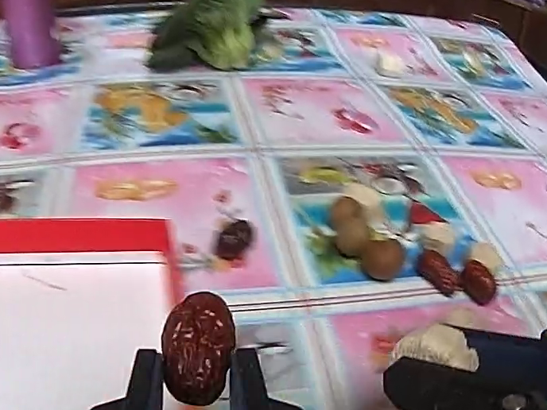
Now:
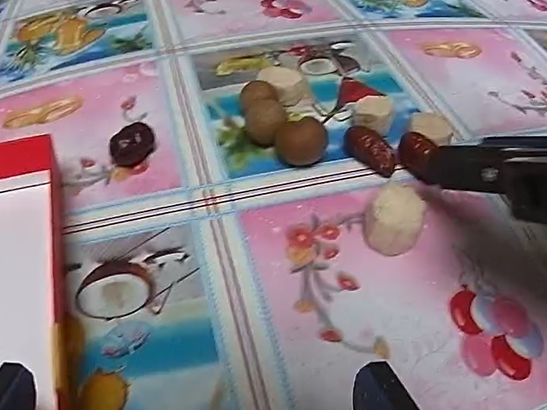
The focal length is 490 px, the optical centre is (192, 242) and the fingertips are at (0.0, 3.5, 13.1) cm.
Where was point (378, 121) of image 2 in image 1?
[444, 247]
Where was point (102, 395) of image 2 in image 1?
out of view
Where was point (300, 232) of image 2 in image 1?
[383, 339]
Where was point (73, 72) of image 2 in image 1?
[164, 153]
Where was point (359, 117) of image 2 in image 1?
[428, 242]
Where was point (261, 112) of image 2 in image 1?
[350, 228]
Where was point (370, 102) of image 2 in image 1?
[436, 228]
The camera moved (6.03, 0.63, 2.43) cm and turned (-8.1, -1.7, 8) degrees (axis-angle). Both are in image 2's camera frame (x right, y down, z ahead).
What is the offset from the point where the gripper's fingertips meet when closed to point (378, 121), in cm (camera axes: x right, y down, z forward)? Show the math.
Same point in image 1: (444, 247)
Lens distortion: too large to triangulate
Depth by eye ≈ 23.6 cm
Right of the camera ≈ 9.7 cm
Down from the camera ≈ -6.3 cm
From the fingertips = (right, down, depth) − fingertips = (9.7, -6.3, 23.6) − (0.0, 3.5, 13.1) = (9.7, -9.8, 10.5) cm
Between the fingers? no
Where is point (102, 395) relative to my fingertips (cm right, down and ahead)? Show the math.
Same point in image 1: out of view, so can't triangulate
Depth by eye ≈ 17.0 cm
Right of the camera ≈ -3.3 cm
Down from the camera ≈ 5.6 cm
From the fingertips = (right, down, depth) − fingertips = (-3.3, 5.6, 17.0) − (0.0, 3.5, 13.1) = (-3.3, 2.1, 3.9) cm
Between the fingers? no
